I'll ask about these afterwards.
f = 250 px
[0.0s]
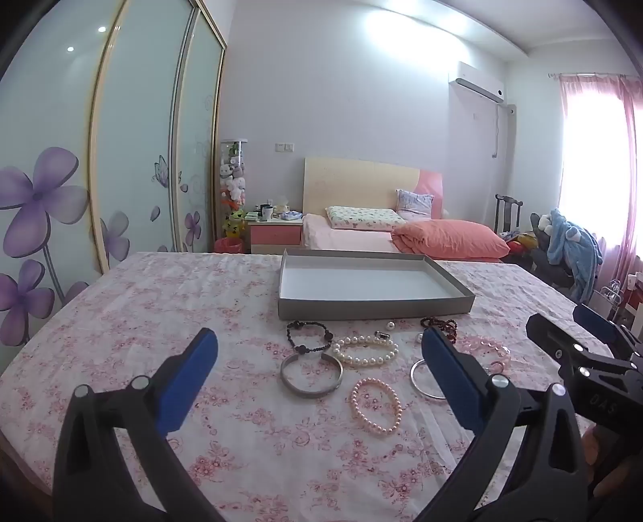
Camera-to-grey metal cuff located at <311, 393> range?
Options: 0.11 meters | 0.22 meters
0.22 meters
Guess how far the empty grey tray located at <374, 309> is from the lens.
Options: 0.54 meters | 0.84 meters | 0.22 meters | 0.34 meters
0.34 meters
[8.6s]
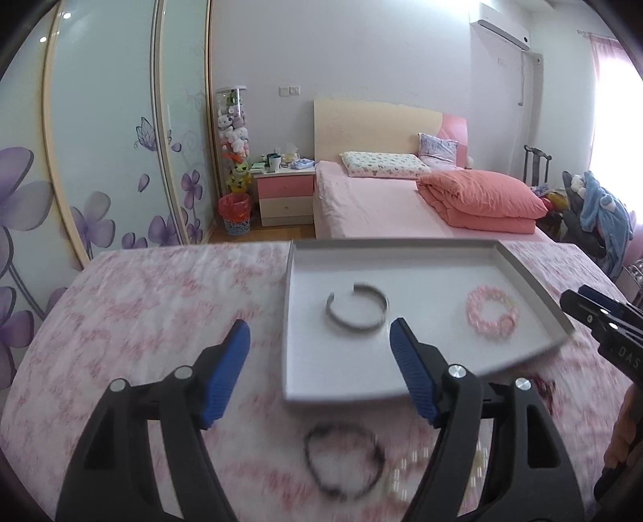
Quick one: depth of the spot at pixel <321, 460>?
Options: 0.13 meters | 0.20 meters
0.13 meters
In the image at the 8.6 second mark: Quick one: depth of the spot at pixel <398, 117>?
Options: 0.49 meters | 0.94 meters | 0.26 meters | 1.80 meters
1.80 meters
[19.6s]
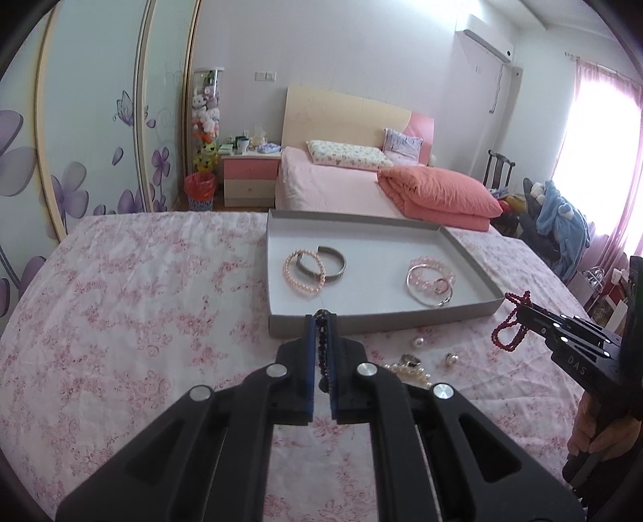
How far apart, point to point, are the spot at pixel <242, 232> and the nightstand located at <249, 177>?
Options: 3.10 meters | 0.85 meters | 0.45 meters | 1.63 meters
1.63 meters
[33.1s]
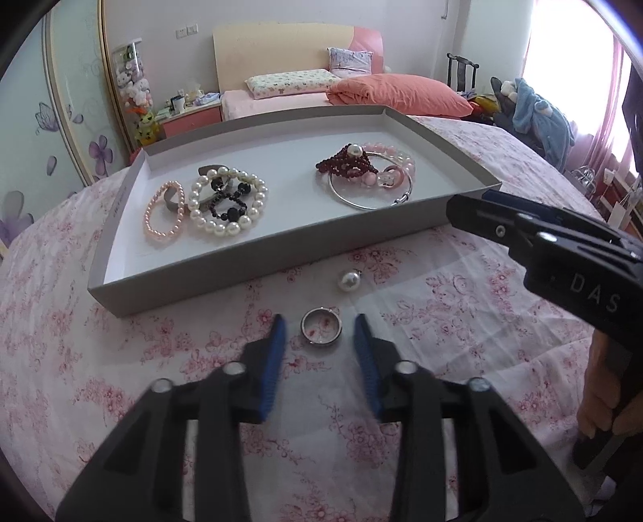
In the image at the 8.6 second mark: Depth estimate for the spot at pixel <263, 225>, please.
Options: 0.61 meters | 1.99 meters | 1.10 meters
1.99 meters
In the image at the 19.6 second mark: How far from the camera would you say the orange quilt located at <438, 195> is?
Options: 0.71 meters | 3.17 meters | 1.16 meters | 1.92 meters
1.16 meters
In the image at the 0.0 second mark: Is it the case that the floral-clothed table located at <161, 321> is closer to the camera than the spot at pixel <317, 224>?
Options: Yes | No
Yes
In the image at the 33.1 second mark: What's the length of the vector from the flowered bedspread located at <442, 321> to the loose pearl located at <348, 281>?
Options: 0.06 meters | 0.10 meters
0.06 meters
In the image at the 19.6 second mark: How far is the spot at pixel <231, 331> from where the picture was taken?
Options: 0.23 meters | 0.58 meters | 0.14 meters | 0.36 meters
0.23 meters
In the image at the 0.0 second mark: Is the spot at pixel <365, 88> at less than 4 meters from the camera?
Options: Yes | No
Yes
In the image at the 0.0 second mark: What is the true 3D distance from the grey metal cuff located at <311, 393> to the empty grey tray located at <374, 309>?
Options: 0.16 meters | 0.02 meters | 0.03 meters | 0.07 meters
0.16 meters
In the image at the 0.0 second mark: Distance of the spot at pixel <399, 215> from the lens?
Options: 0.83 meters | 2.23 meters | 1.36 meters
2.23 meters
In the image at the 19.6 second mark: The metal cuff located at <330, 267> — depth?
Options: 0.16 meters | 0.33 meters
0.33 meters
